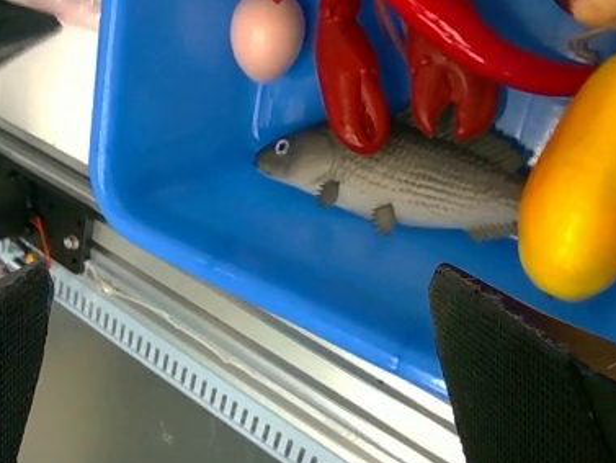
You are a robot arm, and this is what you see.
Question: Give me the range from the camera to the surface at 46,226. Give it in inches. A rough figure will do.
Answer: ~24 in

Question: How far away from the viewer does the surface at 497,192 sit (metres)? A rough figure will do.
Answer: ~0.36 m

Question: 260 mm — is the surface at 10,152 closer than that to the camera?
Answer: no

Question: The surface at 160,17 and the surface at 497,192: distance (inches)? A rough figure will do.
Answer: ~9 in

